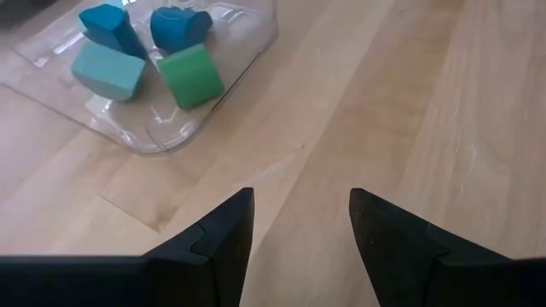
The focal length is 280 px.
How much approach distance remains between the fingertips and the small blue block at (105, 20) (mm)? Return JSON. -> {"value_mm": 107}
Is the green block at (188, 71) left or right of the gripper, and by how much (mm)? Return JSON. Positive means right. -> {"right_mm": -62}
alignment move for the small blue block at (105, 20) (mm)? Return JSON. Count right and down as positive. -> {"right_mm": -125, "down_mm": -79}
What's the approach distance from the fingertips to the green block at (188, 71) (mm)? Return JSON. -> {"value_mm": 74}
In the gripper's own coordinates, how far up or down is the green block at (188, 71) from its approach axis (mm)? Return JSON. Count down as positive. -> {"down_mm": -47}
